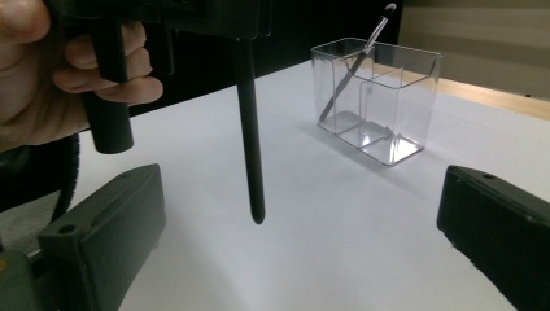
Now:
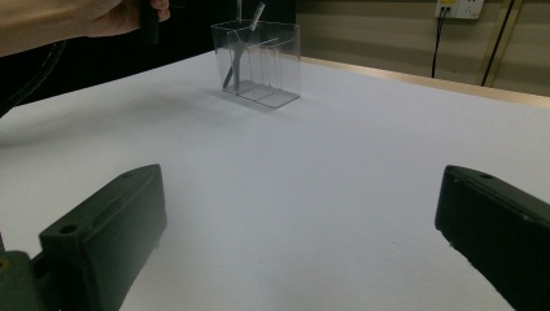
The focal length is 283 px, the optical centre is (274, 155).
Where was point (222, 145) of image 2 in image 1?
[314, 224]
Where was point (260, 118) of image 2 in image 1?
[366, 180]
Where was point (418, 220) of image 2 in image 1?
out of view
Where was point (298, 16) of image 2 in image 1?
[405, 10]
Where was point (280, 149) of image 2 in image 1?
[400, 250]
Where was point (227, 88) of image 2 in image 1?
[324, 122]
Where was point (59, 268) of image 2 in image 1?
on the gripper
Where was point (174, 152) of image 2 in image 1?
[252, 223]
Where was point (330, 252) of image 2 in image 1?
out of view
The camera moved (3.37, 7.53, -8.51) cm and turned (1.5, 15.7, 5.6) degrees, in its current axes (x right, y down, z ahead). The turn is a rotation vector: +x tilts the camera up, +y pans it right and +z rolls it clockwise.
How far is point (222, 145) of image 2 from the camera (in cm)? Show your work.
In image 1: (314, 224)
Lens distortion: small
Corrected for the turn = (314, 224) rotated by (-1.5, -15.7, -5.6) degrees = (243, 231)
Shift in y = 231 - 145 = 86 px
Pixels from centre = 231 - 155 = 76 px
Depth = (focal length · move down - pixels from centre · move ahead) / shift = (283 · 7.53 - 76 · (-8.51)) / 86 = (2130.99 - (-646.76)) / 86 = 2777.75 / 86 = 32.3 cm
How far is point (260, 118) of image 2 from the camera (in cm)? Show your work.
In image 1: (366, 180)
Lens distortion: small
Corrected for the turn = (366, 180) rotated by (-1.5, -15.7, -5.6) degrees = (288, 181)
Shift in y = 181 - 118 = 63 px
Pixels from centre = 181 - 155 = 26 px
Depth = (focal length · move down - pixels from centre · move ahead) / shift = (283 · 7.53 - 26 · (-8.51)) / 63 = (2130.99 - (-221.26)) / 63 = 2352.25 / 63 = 37.3 cm
